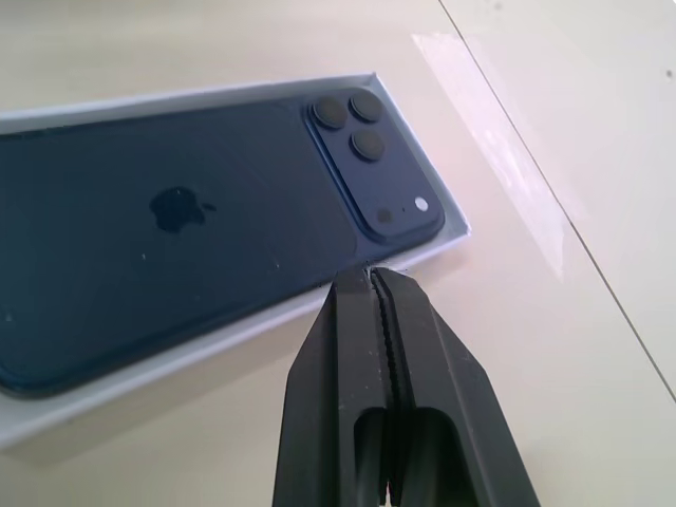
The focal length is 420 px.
Prompt: In this picture, how far from the camera is pixel (x=392, y=343)?
A: 10.5 cm
B: 6.8 cm
C: 4.4 cm
Response: B: 6.8 cm

Prompt: Is pixel (x=295, y=290) at a shallower depth than pixel (x=417, y=293)?
A: No
B: Yes
Response: A: No

Prompt: Give me the direct distance from pixel (x=471, y=393) to pixel (x=364, y=182).
A: 3.3 cm
B: 11.3 cm
C: 1.8 cm
D: 6.1 cm
Response: B: 11.3 cm

